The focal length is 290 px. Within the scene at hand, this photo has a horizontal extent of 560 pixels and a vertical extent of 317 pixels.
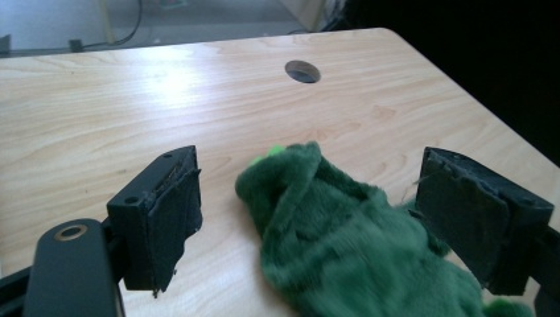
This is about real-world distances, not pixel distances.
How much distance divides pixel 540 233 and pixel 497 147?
0.393m

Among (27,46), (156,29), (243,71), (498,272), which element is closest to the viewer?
(498,272)

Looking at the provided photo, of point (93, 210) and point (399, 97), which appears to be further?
point (399, 97)

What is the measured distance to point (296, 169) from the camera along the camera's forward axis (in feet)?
0.731

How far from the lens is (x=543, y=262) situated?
0.206 feet

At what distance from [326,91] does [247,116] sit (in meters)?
0.120

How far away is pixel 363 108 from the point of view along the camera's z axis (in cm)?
36.3

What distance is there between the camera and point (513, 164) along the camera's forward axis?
0.364m

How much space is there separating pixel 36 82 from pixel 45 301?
1.012 feet

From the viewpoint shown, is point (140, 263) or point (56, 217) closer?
point (140, 263)

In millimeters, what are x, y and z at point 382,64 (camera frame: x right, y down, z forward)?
(160, -149, 448)

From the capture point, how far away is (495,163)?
0.357 metres

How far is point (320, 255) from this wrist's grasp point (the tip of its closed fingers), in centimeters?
10.7

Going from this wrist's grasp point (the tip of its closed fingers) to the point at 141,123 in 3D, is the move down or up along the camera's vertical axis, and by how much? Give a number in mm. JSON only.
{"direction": "up", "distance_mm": 40}

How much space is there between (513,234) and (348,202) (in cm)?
16.9

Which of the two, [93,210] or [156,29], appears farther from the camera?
[156,29]

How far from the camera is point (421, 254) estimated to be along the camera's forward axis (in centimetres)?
20.9

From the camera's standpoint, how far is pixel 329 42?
1.481 ft

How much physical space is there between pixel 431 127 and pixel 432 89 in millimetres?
98

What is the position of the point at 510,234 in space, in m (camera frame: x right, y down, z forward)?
(0.052, 0.017, 0.064)

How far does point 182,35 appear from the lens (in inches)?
59.61

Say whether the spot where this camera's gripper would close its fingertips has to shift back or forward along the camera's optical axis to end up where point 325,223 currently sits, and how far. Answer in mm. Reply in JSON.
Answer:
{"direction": "forward", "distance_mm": 109}

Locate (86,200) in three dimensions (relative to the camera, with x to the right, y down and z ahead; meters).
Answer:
(-0.144, 0.031, 0.211)

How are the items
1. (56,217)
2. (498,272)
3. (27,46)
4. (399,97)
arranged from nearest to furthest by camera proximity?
1. (498,272)
2. (56,217)
3. (399,97)
4. (27,46)

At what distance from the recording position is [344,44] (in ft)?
1.510

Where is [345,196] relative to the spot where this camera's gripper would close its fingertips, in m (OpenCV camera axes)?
(0.044, 0.023, 0.123)

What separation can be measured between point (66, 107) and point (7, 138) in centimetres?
4.9
